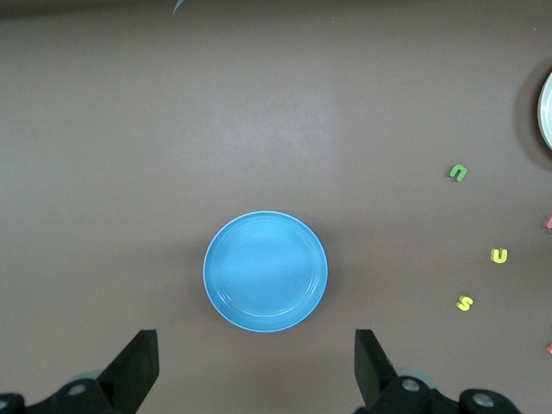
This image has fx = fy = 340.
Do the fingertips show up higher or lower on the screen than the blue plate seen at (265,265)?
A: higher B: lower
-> B
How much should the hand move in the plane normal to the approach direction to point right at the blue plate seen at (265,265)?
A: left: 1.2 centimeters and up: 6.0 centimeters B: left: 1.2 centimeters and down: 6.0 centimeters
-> B
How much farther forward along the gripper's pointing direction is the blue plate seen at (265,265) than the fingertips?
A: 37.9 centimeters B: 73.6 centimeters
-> A
